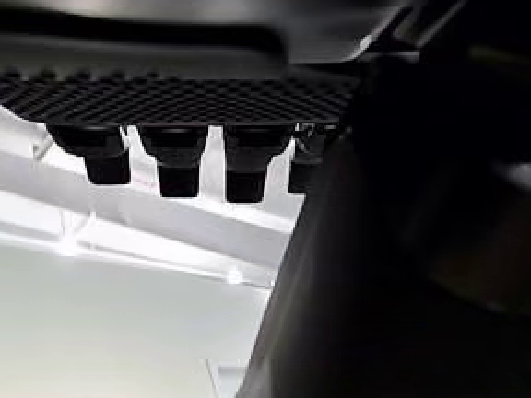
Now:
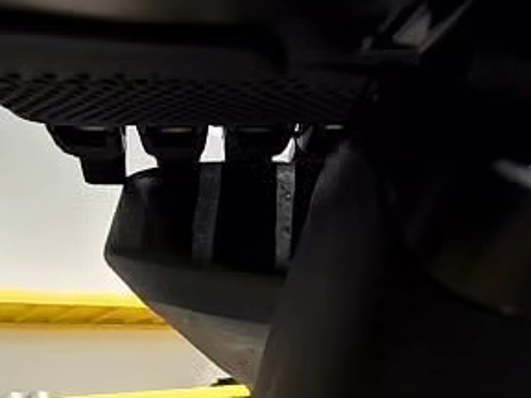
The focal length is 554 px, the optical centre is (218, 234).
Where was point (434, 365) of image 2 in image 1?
on the gripper
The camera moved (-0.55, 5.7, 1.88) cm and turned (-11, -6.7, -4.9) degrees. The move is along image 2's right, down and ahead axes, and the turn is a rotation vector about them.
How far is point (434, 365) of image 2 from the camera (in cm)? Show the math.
Same point in image 1: it moves with the camera, so can't triangulate
Estimated depth ≈ 6.0 cm
